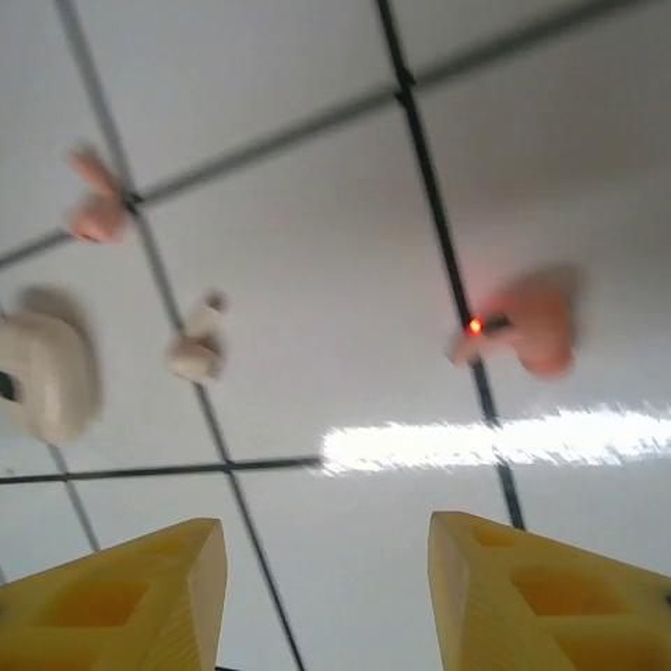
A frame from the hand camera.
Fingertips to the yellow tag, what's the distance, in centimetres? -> not visible
At which pixel can you see a cream earbud, and how far away, in centimetres? -> x=196, y=350, 18.9 centimetres
Is the pink earbud at pixel x=534, y=325 within 2 centimetres of the gripper's line of approach? Yes or no? -> no
Is there a cream case in this image? Yes or no? -> yes
